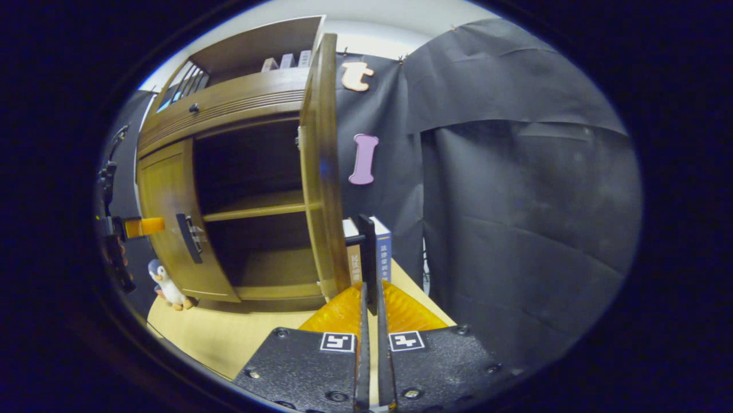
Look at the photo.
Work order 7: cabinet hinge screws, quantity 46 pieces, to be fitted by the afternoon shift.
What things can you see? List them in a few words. Cabinet, plush toy, books, two letter shapes, gripper fingers
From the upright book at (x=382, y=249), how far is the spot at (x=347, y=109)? 0.406 m
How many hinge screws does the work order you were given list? 46 pieces
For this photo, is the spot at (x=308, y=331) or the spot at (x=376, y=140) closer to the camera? the spot at (x=308, y=331)
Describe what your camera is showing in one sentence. A fisheye view shows a gripper in front of a wooden cabinet on a light wooden surface, with a plush toy and books nearby and black sheeting behind.
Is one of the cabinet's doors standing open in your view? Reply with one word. Yes
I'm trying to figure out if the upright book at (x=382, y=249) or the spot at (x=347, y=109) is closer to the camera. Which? the upright book at (x=382, y=249)
